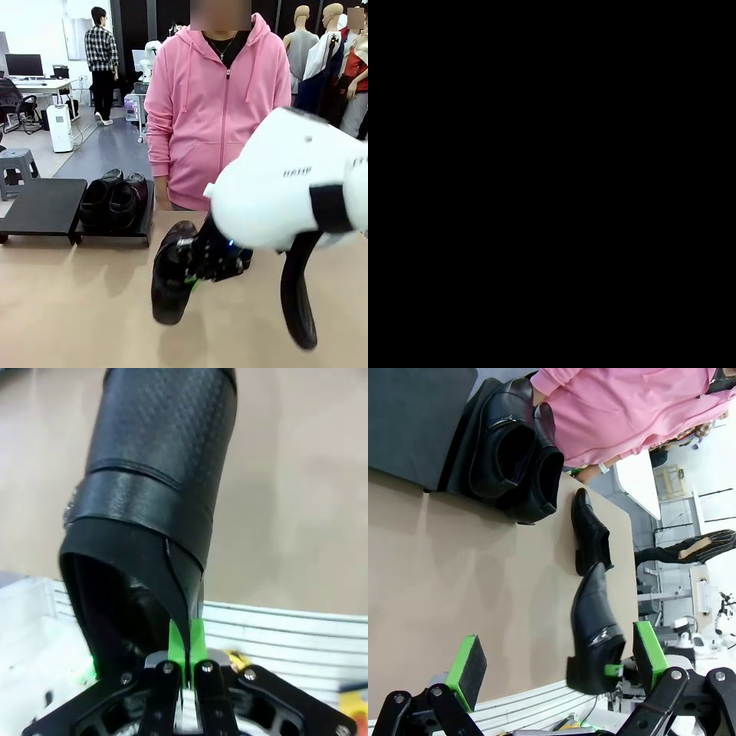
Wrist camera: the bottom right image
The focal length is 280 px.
**Question:** Camera-to-held shoe at x=592, y=621 range? (Unit: centimetres) No need to be exact.
**Answer:** 50 cm

**Question:** Would you say the spot at pixel x=369, y=537 sits under 73 cm away from the camera?
**Answer:** yes

**Question:** What is the distance between the camera and the table at x=530, y=575? (Unit: centimetres) No need to be exact.
**Answer:** 64 cm

**Question:** So is the spot at pixel x=645, y=463 further from the camera than 82 cm, would you say?
**Answer:** yes

**Question:** Could you tell me how far apart the spot at pixel x=369, y=537 and the table at x=530, y=575 really are? (Unit: centimetres) No need to be exact.
**Answer:** 37 cm

**Question:** Checking: how far is the spot at pixel x=671, y=533 from my camera right now? (Unit: centimetres) No need to be exact.
**Answer:** 441 cm

**Question:** What's the distance to the spot at pixel x=630, y=423 from the camera position? (Unit: centimetres) No need to be exact.
**Answer:** 69 cm

